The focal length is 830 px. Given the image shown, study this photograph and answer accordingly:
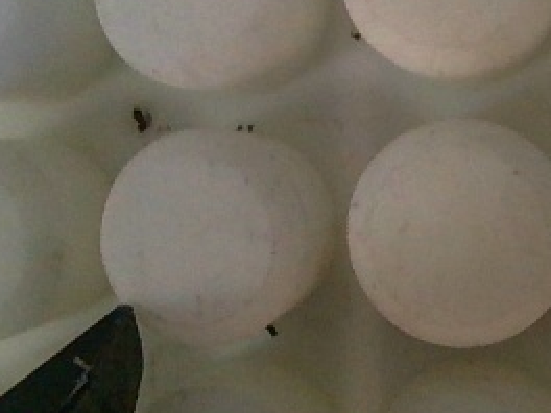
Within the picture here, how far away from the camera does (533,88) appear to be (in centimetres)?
10.2

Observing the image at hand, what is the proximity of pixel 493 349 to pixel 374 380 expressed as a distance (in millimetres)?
16

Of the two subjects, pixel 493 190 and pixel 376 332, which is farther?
pixel 376 332

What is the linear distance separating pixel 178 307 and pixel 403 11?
0.140 feet

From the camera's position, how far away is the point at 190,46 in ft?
0.326

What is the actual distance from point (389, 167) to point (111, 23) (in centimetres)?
3.8

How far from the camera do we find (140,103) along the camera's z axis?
115mm

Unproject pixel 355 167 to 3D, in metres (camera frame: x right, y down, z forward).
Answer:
(0.011, -0.005, 0.109)

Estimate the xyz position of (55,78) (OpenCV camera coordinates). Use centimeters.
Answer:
(-2.8, -1.7, 11.2)

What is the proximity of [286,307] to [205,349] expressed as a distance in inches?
0.62

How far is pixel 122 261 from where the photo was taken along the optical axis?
0.333 ft

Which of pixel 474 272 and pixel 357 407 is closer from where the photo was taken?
pixel 474 272

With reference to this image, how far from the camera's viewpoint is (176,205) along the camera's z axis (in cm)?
9.9

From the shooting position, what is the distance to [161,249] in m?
0.100

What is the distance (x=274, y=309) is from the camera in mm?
100

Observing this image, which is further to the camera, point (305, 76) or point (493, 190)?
point (305, 76)

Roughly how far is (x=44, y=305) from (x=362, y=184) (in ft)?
0.146

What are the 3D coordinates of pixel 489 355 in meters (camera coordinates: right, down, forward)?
(0.028, 0.019, 0.106)

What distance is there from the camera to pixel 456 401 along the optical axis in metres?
0.094

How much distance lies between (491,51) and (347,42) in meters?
0.023

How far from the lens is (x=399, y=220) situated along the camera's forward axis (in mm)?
91
